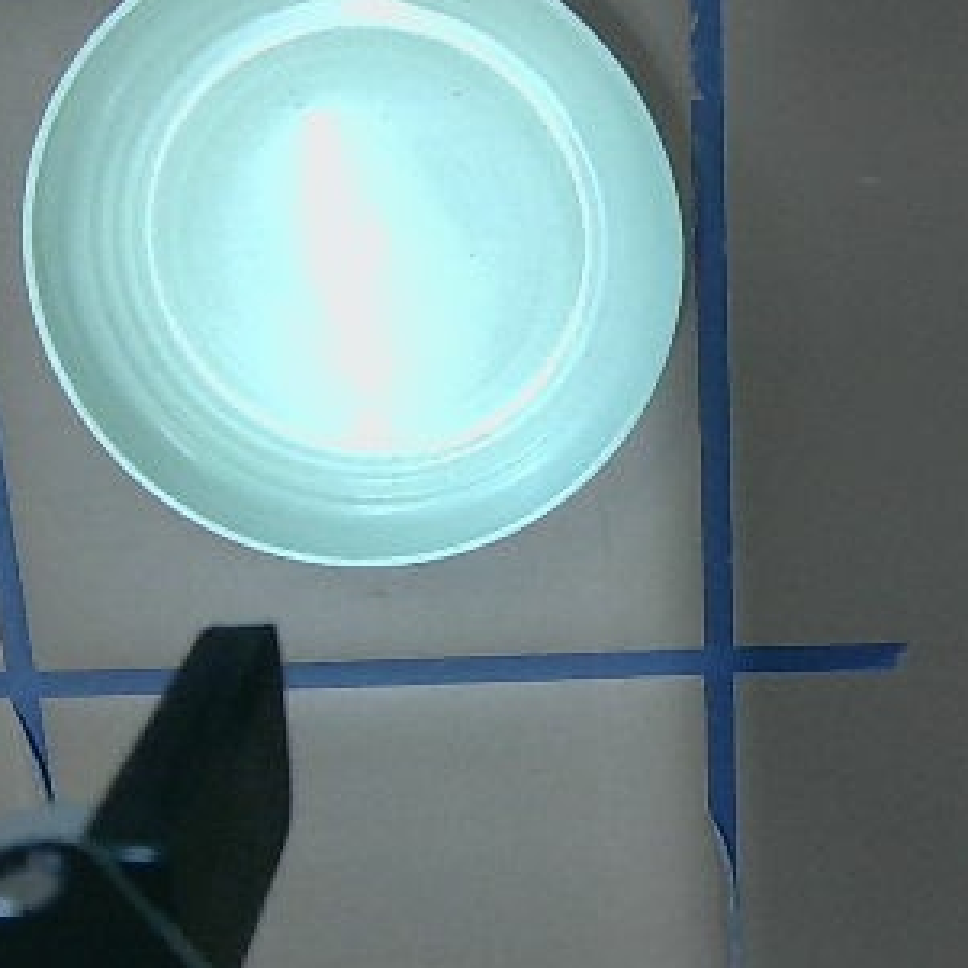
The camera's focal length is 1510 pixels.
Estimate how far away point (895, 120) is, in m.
0.46
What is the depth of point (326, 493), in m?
0.48
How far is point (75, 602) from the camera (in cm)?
50.8
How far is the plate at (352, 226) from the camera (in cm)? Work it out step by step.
Actual size ≈ 19.7 cm
Edge pixels: (24, 244), (680, 244)
Apparent size = 680 - 24 = 656 px
Depth = focal length * actual size / apparent size = 1510 * 19.7 / 656 = 45.3 cm
